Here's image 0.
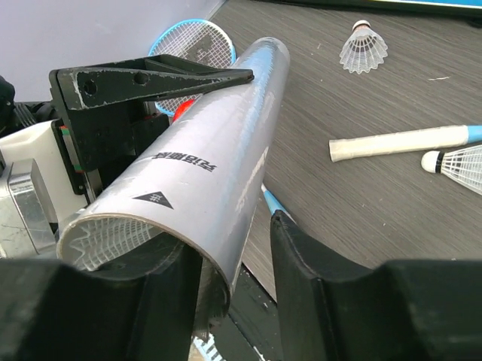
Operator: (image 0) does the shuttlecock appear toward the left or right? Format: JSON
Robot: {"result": "right"}
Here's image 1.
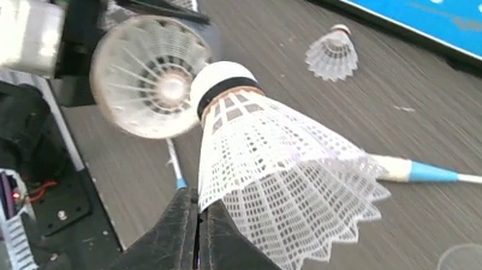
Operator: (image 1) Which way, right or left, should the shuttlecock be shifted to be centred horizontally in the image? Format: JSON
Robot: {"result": "left"}
